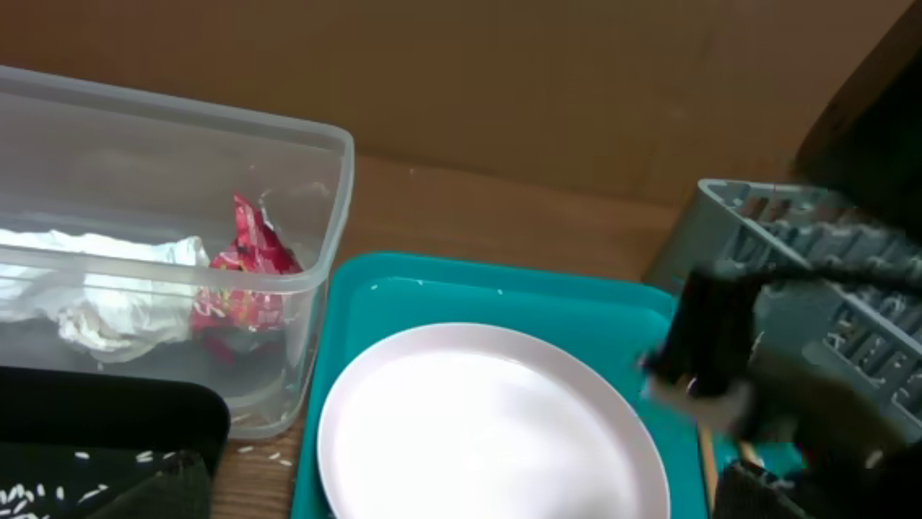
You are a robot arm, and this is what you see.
how far do the fingers have to go forward to get to the plate seen at column 493, row 474
1: 14.1 cm
2: 27.4 cm
1
How far forward until the jaws are level with the red wrapper seen at column 244, row 309?
1: 6.1 cm
2: 12.8 cm
2
Give the lateral move that would center the gripper on the red wrapper seen at column 244, row 309.
1: right 9.3 cm
2: left 9.3 cm
2
Must the jaws be moved left so they line up with the plate seen at column 493, row 474?
1: Yes
2: No
2
